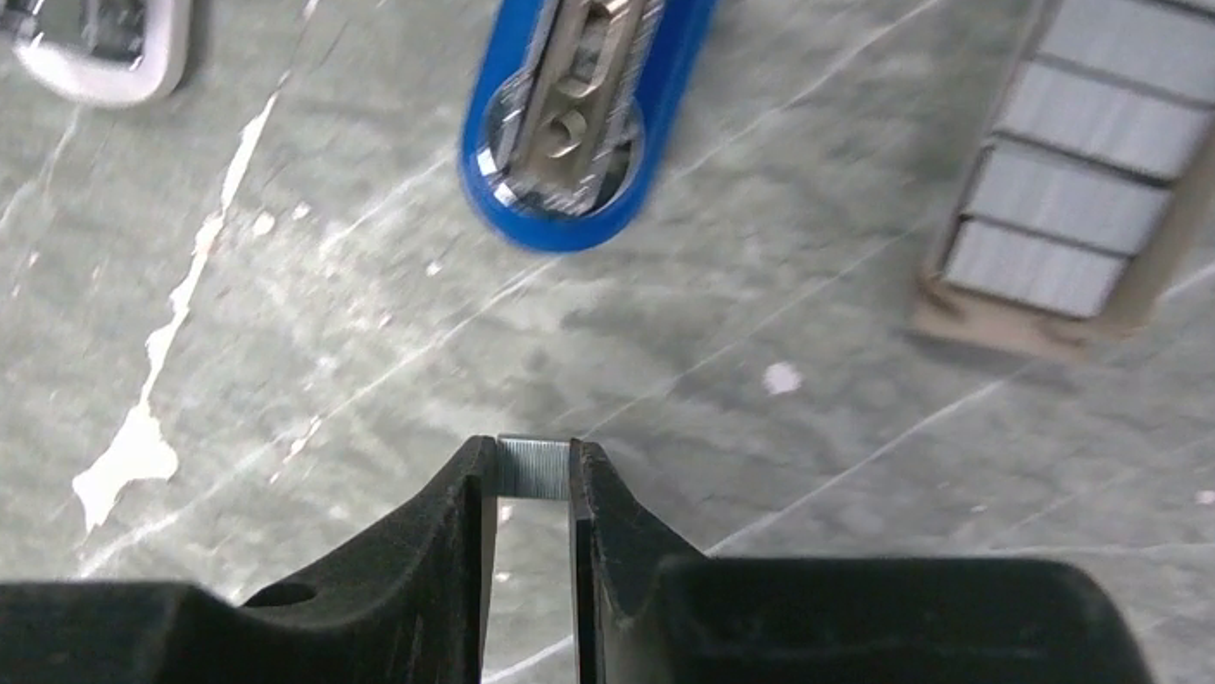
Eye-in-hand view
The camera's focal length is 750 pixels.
| measured depth of the silvery-grey strip @ [1046, 194] | 0.14m |
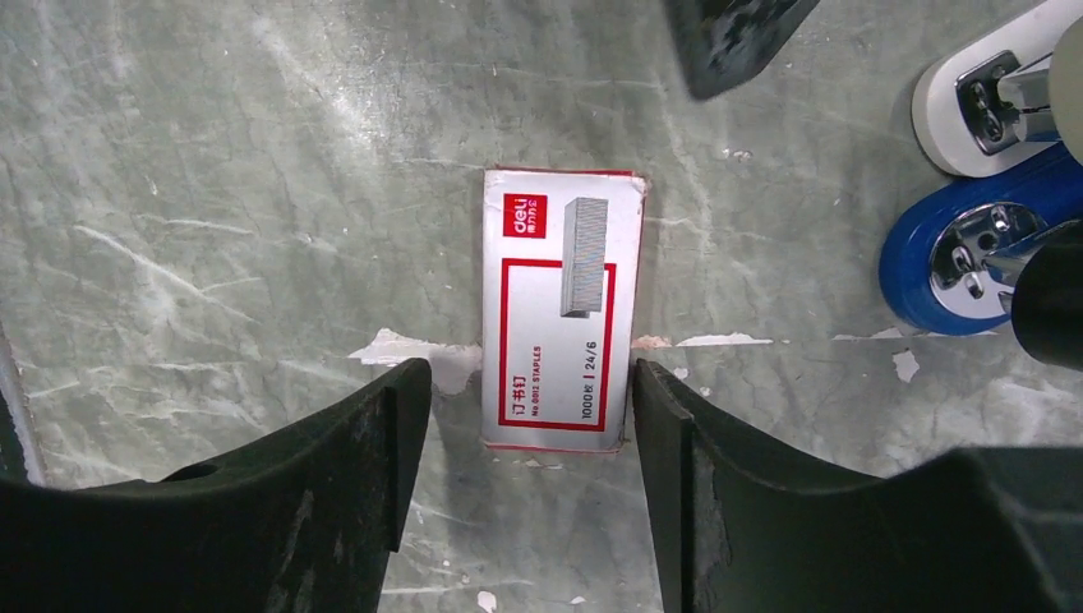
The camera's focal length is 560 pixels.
| measured depth of the box @ [562, 216] | 0.13m |
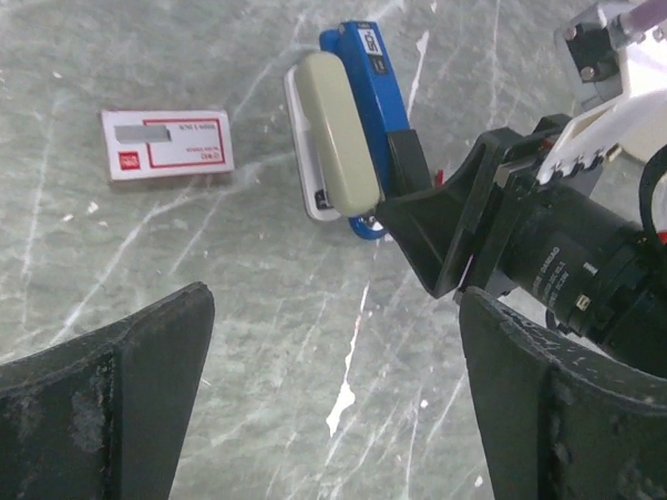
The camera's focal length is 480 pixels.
| measured depth of the small red-and-white box @ [163, 142] | 0.27m |
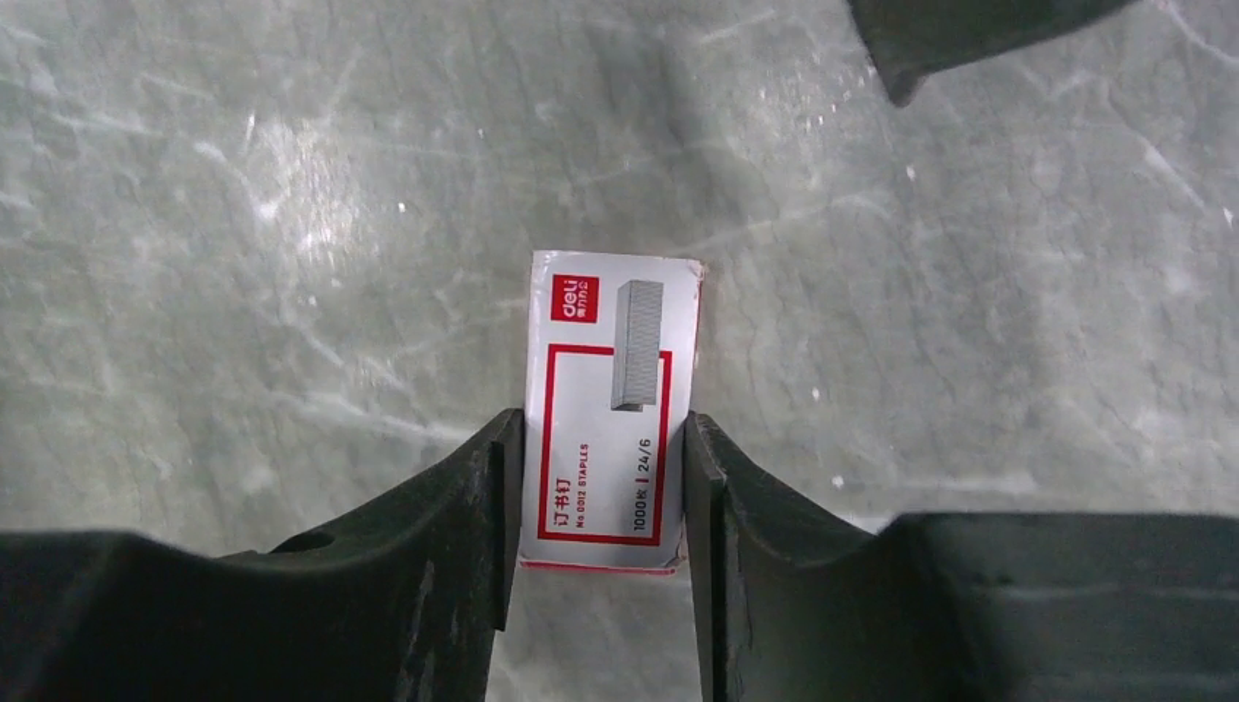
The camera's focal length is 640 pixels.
| measured depth of the box @ [612, 303] | 0.14m |
